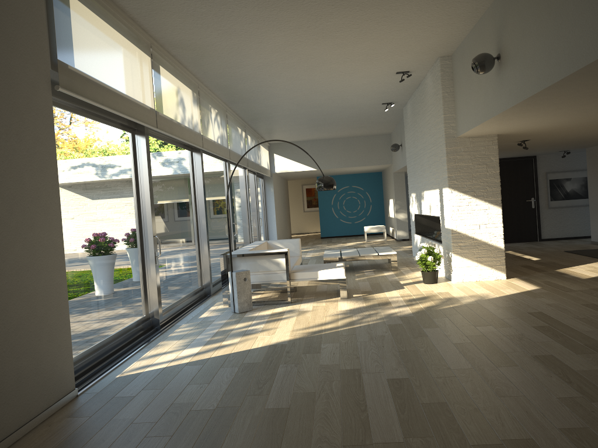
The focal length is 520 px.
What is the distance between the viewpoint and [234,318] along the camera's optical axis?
569cm

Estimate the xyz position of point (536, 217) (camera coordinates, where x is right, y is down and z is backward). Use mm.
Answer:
(5415, 12, -11784)

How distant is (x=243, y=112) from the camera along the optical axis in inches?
389

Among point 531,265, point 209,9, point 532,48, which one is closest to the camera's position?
point 532,48

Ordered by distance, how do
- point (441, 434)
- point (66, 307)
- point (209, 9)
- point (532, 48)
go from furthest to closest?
point (209, 9) → point (532, 48) → point (66, 307) → point (441, 434)

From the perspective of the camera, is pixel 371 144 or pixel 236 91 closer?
pixel 236 91

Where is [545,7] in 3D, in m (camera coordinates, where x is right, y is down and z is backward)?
(1.86, -1.59, -3.91)

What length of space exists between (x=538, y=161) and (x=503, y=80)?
7630 millimetres

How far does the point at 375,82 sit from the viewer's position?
819 cm

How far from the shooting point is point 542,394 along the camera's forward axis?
296 cm

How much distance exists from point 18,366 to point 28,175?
1.11 metres

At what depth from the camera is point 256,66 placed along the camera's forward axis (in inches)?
267

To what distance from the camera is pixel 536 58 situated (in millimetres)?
4145

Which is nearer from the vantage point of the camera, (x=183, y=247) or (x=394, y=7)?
(x=394, y=7)

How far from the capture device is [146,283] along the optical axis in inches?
214

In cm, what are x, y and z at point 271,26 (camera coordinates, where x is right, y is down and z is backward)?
(-28, -197, -534)

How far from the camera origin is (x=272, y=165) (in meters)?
14.9

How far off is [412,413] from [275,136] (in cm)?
1124

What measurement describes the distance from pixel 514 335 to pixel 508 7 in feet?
9.50

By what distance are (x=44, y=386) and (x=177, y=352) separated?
1.41 m

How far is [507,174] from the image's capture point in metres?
11.8

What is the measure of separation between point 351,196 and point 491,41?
12986mm

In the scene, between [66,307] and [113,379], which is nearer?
[66,307]
